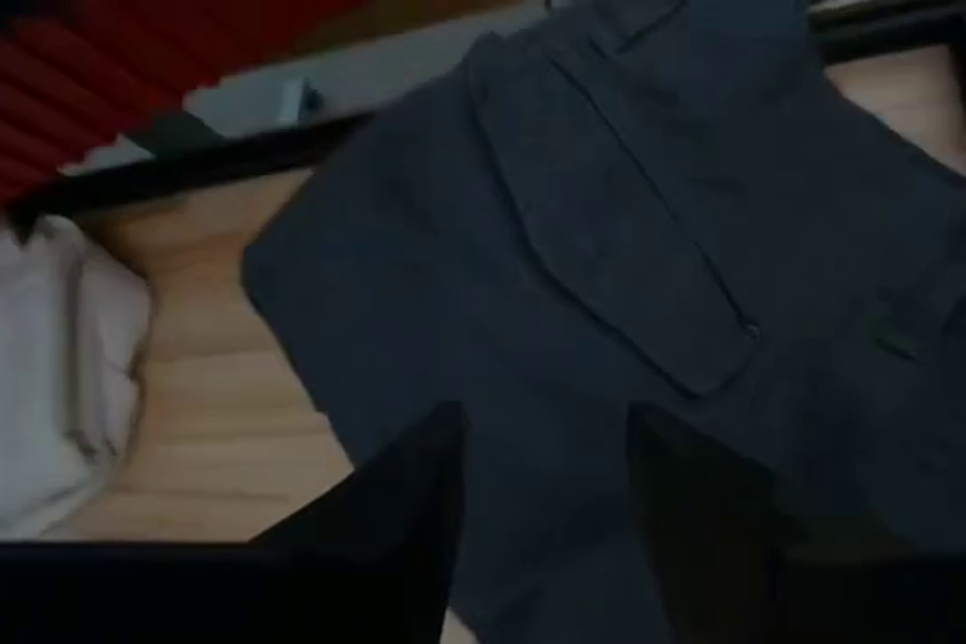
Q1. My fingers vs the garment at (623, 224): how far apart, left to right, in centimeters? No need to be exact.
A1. right: 5 cm

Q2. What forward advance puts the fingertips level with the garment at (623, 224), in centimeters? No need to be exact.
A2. approximately 15 cm

